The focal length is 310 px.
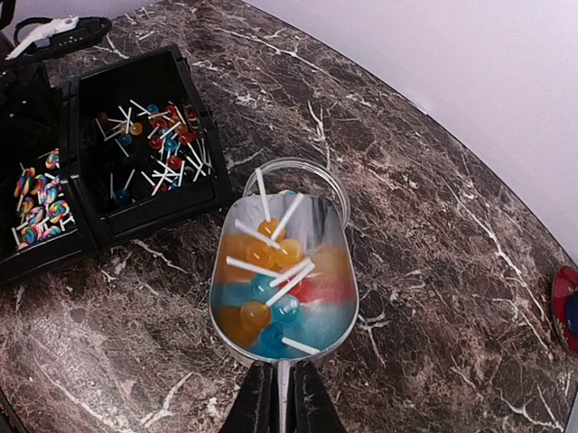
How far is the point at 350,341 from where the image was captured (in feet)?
0.93

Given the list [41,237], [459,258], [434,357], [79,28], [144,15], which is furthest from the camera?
[144,15]

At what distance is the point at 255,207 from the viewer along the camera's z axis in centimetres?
15.7

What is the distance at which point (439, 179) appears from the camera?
413mm

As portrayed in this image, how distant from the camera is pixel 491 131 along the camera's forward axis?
1.425 ft

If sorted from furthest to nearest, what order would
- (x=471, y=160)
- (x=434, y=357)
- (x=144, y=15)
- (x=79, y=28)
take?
1. (x=144, y=15)
2. (x=471, y=160)
3. (x=434, y=357)
4. (x=79, y=28)

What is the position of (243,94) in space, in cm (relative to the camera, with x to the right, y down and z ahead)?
(-5.4, -17.7, 42.2)

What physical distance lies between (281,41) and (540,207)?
581mm

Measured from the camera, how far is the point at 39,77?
0.705 ft

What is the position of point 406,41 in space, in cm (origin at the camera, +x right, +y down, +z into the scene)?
(21.8, -30.5, 44.5)

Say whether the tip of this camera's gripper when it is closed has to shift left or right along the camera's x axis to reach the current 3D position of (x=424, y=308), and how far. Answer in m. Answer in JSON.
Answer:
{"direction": "right", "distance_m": 0.161}

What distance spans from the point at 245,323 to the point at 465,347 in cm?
31.8

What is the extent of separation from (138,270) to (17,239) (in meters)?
0.14

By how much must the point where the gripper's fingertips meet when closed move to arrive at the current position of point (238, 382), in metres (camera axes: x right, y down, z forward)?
(-0.038, 0.097, 0.156)

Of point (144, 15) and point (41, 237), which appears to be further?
point (144, 15)

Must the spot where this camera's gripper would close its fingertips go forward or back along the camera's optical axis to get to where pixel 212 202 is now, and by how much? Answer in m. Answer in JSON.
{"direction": "forward", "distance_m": 0.153}

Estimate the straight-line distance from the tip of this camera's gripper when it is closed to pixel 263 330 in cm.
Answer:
2.2

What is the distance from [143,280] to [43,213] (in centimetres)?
12.8

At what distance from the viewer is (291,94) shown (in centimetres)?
44.0

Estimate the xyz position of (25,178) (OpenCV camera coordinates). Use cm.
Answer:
(-28.3, -4.3, 26.1)

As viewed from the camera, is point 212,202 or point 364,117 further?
point 364,117

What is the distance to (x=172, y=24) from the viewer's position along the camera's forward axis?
49.7 cm

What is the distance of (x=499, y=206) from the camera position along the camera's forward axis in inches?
16.38

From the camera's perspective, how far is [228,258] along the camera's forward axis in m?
0.13

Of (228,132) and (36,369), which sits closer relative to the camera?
(36,369)

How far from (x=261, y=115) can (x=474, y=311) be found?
0.38 m

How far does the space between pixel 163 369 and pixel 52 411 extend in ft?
0.41
